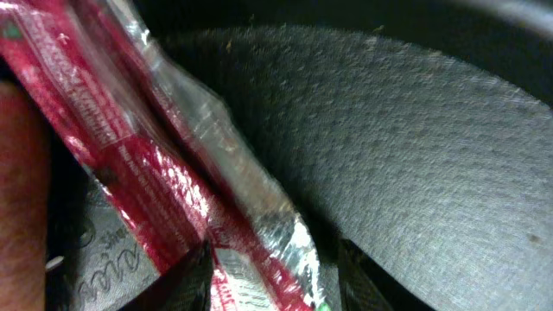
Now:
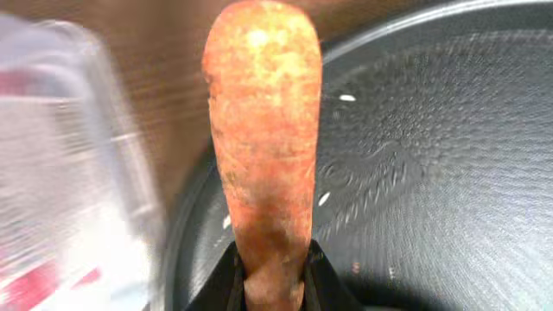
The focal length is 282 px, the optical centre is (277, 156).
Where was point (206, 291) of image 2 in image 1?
on the gripper
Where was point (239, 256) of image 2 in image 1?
on the gripper
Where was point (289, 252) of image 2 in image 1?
moved
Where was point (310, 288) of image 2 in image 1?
on the gripper
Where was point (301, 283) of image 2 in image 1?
moved
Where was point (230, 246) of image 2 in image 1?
on the gripper
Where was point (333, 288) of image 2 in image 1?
on the gripper
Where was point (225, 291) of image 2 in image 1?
on the gripper
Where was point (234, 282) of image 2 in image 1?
on the gripper
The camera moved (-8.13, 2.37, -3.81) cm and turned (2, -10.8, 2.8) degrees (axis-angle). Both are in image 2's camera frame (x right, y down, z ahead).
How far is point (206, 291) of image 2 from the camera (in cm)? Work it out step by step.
Same point in image 1: it moves with the camera, so can't triangulate
Estimated depth ~ 6.2 cm
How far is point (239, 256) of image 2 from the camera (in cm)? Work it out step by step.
Same point in image 1: it moves with the camera, so can't triangulate
Estimated depth ~ 8.2 cm
